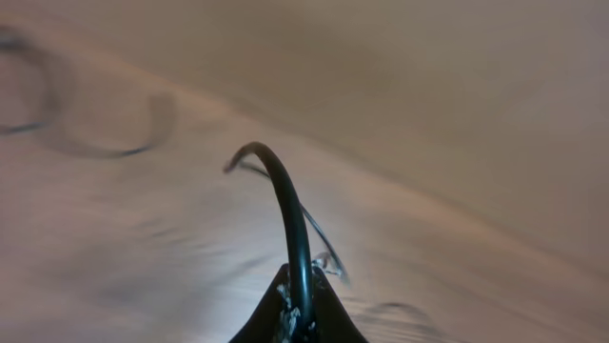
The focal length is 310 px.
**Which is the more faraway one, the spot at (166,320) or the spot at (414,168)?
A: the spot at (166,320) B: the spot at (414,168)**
B

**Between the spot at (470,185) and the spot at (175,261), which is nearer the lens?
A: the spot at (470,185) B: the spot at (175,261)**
B

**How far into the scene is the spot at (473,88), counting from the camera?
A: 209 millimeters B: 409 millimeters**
B

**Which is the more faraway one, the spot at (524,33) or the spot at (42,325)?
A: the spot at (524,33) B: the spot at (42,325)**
B

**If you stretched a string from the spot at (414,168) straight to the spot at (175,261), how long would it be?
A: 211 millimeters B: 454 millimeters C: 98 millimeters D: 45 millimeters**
B

